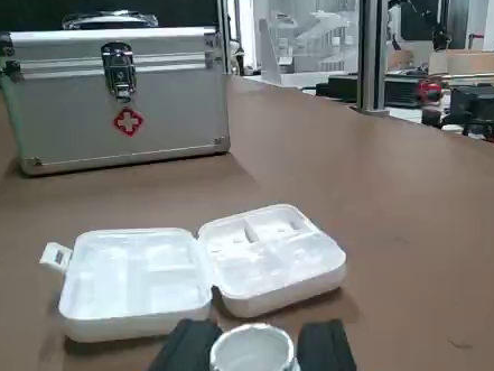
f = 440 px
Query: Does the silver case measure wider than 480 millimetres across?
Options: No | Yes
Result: No
